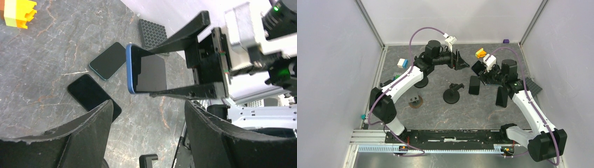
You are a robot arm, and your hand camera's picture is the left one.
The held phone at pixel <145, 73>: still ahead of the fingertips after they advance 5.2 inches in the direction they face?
No
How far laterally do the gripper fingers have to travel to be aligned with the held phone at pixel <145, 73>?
Left by 0.2 inches
